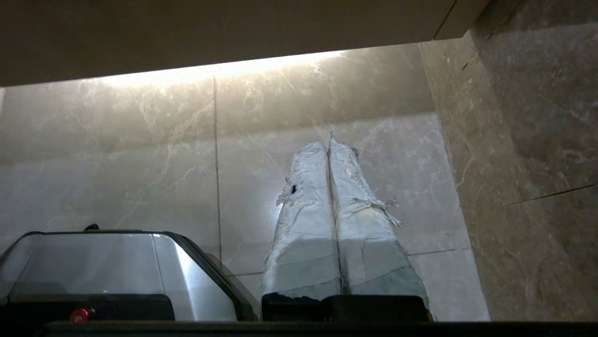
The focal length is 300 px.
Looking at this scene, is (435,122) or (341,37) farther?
(435,122)

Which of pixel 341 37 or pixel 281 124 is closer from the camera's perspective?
pixel 341 37

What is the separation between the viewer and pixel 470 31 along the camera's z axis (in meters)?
0.591

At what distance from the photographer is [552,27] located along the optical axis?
408 mm

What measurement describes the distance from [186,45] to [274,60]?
1.109 feet

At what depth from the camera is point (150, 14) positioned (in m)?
0.449

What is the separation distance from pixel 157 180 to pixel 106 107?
0.238 meters

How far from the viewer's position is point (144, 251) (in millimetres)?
447

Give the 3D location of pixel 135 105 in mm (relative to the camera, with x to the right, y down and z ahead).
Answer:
(-424, -162, 764)

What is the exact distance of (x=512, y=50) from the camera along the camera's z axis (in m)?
0.489

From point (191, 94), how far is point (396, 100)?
0.540 metres

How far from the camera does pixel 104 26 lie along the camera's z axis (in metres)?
0.457

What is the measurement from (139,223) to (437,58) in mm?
826

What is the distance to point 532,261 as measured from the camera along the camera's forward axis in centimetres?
50.6

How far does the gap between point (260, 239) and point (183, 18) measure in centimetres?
46.9

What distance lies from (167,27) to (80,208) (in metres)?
0.501

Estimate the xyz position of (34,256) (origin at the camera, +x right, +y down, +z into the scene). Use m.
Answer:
(-0.383, 0.126, 0.425)

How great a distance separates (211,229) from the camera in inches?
27.59

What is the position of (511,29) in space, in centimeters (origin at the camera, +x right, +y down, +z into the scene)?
(34.8, -22.8, 48.6)

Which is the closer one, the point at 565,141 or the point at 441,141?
the point at 565,141

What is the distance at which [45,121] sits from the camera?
73.8 centimetres
